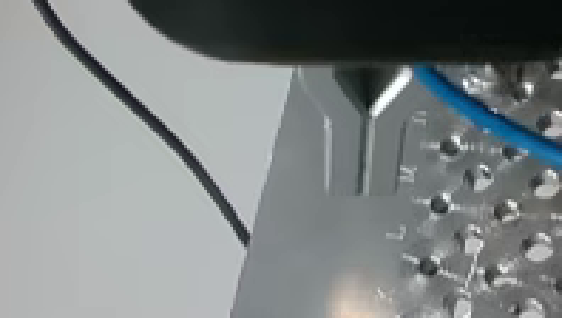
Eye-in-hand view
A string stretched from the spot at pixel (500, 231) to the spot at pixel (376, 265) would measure 4 centimeters.
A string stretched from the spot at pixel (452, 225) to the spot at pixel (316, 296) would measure 5 centimeters.
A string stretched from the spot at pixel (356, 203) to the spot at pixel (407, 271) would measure 3 centimeters.
